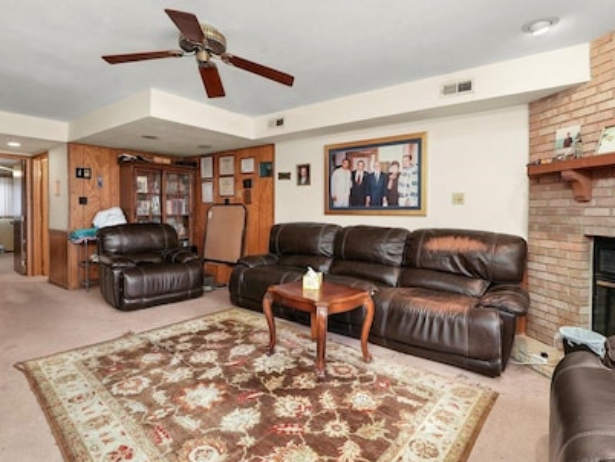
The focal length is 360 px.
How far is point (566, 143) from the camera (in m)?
2.82
